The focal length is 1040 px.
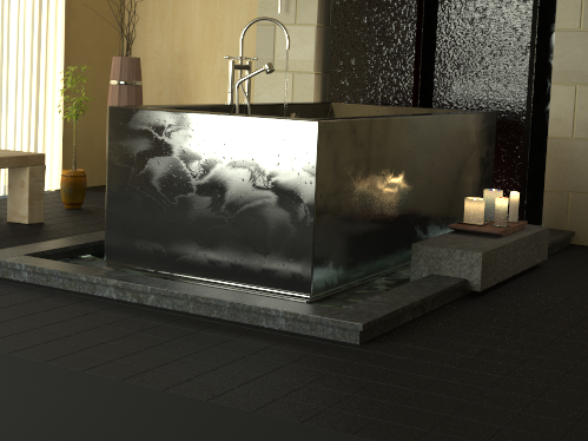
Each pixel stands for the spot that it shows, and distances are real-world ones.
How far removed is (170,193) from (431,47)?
2.79 m

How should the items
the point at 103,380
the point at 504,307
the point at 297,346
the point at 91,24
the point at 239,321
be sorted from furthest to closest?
the point at 91,24, the point at 504,307, the point at 239,321, the point at 297,346, the point at 103,380

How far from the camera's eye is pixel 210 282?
444cm

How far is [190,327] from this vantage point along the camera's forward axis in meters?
3.82

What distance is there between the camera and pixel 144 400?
299cm

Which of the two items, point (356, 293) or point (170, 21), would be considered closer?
point (356, 293)

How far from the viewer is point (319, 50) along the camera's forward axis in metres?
6.80

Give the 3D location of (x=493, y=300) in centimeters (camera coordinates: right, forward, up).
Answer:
(85, 450, -34)

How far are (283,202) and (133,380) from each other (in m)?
1.27

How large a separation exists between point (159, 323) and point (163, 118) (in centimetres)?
102

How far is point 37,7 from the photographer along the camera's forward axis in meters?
7.07

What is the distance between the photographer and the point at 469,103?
20.7 feet

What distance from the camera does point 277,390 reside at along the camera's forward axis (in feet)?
10.3

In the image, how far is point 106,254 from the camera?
470 centimetres

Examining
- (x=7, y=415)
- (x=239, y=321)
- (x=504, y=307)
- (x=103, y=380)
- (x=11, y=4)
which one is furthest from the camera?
(x=11, y=4)

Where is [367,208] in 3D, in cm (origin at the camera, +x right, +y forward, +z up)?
(32, 456, 5)

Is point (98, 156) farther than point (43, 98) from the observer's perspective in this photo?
Yes

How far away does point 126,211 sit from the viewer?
15.2ft

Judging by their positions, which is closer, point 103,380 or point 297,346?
point 103,380

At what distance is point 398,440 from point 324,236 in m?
1.57

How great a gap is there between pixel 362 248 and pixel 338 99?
7.69 ft

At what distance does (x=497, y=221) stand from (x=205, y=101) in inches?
126

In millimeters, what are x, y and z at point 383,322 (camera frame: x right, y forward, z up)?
(328, 3851, -372)
